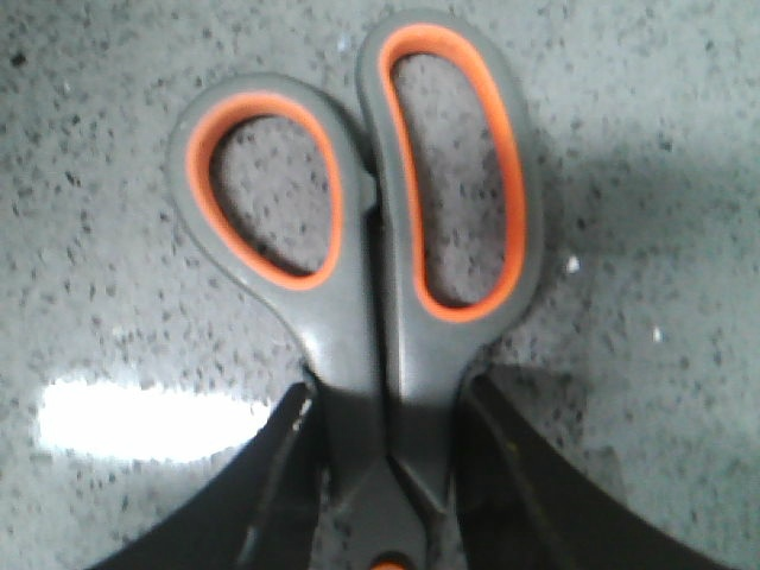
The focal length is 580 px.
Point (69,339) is 0.0 cm above the countertop.
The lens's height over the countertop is 12.9 cm.
